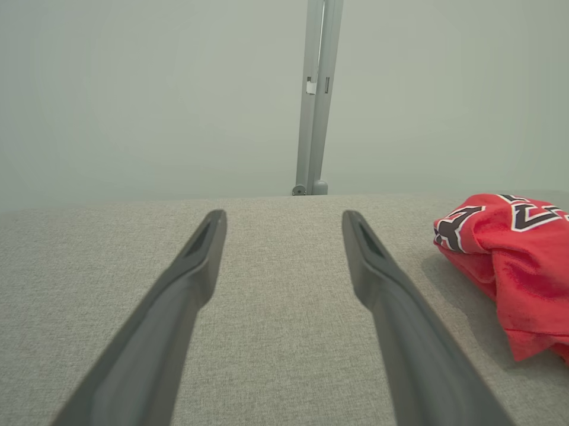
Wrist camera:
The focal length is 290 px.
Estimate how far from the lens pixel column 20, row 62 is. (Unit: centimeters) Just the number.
51.5
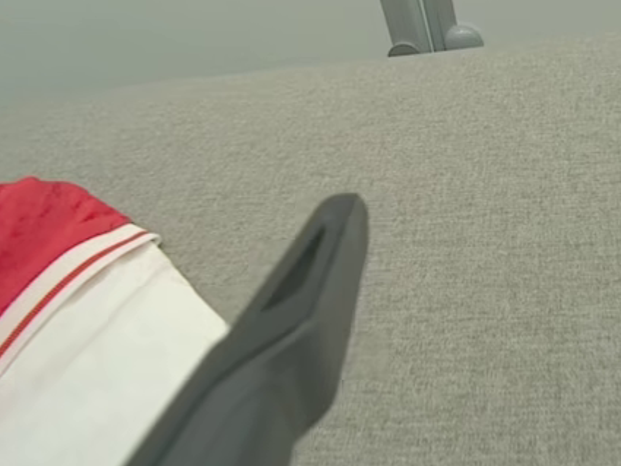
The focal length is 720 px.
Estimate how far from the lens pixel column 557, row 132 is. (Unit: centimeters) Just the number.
30.1
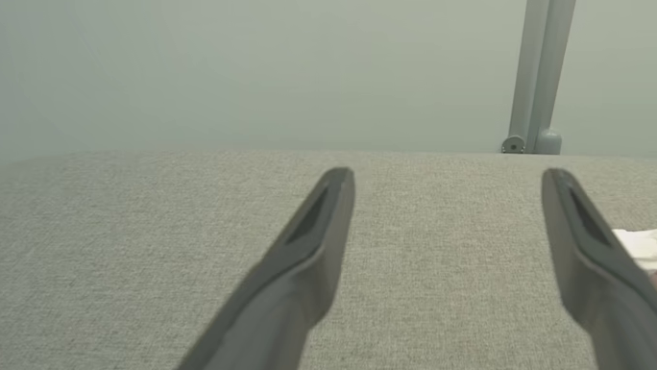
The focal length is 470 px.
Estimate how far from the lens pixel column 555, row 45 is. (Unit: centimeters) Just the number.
61.1
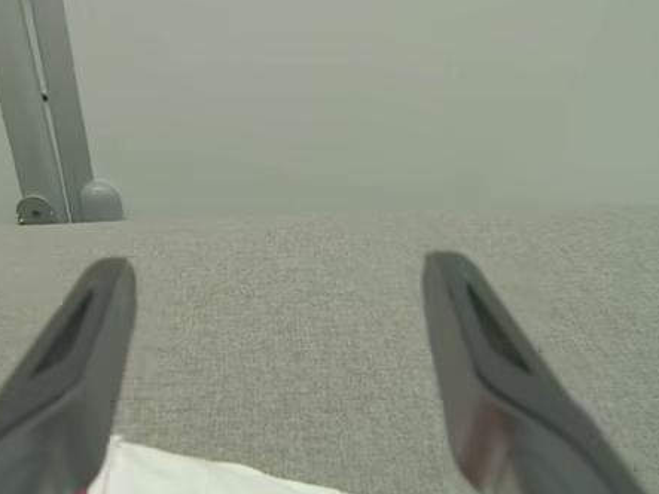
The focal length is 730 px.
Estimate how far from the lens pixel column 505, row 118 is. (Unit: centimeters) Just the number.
68.6
